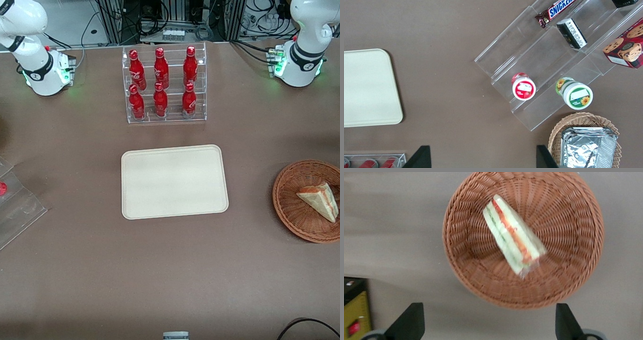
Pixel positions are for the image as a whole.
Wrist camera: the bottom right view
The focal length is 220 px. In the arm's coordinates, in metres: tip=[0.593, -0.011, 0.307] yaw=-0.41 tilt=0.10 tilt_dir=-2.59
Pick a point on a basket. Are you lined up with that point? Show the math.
Basket: at (576, 202)
Going straight down, the gripper lands at: (507, 234)
Error right in the picture ≈ 0.124 m
Error up in the picture ≈ 0.044 m
Picture right, in the arm's axes = (cos(yaw), sin(yaw)) = (cos(-0.41), sin(-0.41)) = (0.917, -0.399)
Picture up, in the arm's axes = (-sin(yaw), cos(yaw)) = (0.399, 0.917)
Move = error right × picture right + error up × picture up = 0.124 × (0.917, -0.399) + 0.044 × (0.399, 0.917) = (0.131, -0.009) m
New position = tip + move = (0.593, -0.011) + (0.131, -0.009) = (0.724, -0.020) m
Distance to move = √(0.131² + (-0.009)²) = 0.131 m
Lined up (within 0.02 m)? 0.131 ≥ 0.02, so no
